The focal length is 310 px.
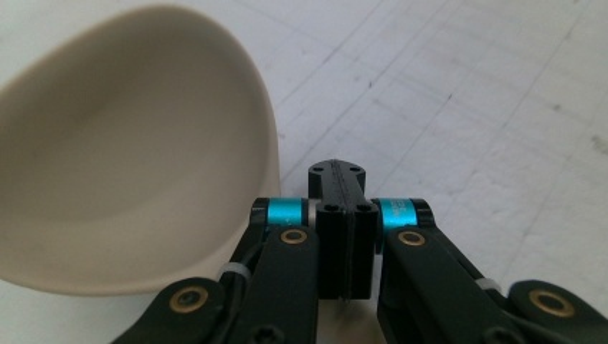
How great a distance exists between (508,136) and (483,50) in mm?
46

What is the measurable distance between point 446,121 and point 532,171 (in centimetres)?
3.4

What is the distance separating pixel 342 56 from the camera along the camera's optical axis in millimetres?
144

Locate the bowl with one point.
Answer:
(135, 165)

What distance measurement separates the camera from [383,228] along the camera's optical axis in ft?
0.254

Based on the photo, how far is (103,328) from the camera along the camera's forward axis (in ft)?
0.320

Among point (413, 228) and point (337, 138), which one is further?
point (337, 138)

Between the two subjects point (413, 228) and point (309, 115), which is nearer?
point (413, 228)

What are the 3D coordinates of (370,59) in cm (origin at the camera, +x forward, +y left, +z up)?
(14.2, -3.1, 5.1)

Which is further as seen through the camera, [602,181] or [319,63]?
[319,63]

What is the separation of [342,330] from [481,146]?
83 mm

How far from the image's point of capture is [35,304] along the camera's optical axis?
0.330 ft

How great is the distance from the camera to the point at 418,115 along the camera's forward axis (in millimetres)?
125

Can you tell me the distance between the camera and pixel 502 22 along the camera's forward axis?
0.145 m

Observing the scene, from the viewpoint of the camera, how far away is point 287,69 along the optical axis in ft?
0.472

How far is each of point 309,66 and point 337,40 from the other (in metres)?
0.021

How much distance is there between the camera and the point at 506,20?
14.6 cm

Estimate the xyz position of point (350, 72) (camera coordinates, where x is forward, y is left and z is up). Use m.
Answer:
(0.140, -0.022, 0.044)
